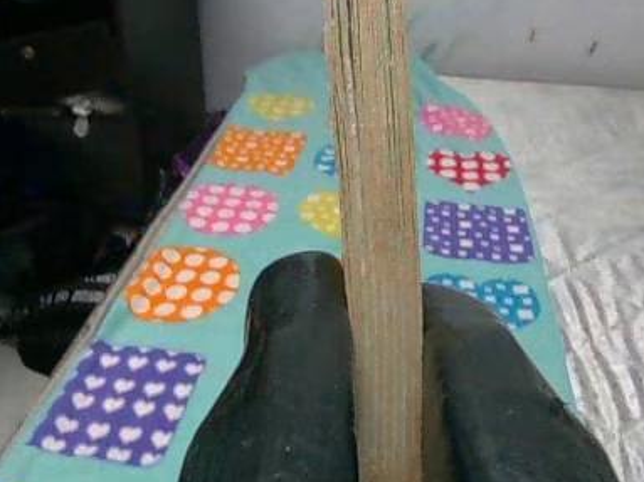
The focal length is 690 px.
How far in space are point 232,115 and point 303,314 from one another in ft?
3.445

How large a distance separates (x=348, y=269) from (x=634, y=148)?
1.133m

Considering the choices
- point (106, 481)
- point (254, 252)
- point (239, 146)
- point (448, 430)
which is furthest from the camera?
point (239, 146)

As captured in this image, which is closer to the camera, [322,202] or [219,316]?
[219,316]

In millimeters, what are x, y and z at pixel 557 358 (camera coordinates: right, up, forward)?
(226, -113, 650)

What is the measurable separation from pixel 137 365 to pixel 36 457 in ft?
0.399

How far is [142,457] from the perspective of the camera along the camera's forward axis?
0.541 metres

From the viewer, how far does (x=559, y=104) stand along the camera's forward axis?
1.233 metres

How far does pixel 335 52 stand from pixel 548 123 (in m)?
1.159

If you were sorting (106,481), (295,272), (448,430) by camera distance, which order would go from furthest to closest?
(106,481), (295,272), (448,430)

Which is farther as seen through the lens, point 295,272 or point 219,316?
point 219,316

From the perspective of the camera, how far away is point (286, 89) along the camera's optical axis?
119.6 cm

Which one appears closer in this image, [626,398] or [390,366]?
[390,366]

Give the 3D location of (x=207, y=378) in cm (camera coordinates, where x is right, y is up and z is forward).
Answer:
(-10.3, -12.5, 61.7)

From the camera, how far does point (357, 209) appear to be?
0.077 m

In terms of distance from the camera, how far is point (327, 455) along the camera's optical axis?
0.195 ft

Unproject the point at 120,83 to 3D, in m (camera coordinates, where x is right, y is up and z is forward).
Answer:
(-0.322, 0.253, 1.097)

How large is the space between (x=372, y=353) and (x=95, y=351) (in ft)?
2.017

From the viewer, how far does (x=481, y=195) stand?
3.028ft

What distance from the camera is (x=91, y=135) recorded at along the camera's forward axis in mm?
1155

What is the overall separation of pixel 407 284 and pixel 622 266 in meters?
0.796

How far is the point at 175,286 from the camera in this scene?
2.392ft

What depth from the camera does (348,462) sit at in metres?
0.060
